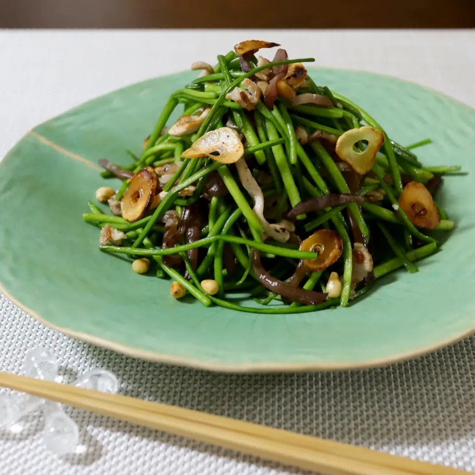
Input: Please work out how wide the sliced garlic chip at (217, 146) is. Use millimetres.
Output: Around 13 mm.
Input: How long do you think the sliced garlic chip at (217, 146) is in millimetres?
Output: Around 24 mm.
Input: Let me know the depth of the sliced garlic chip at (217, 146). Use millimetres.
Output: Around 285 mm.
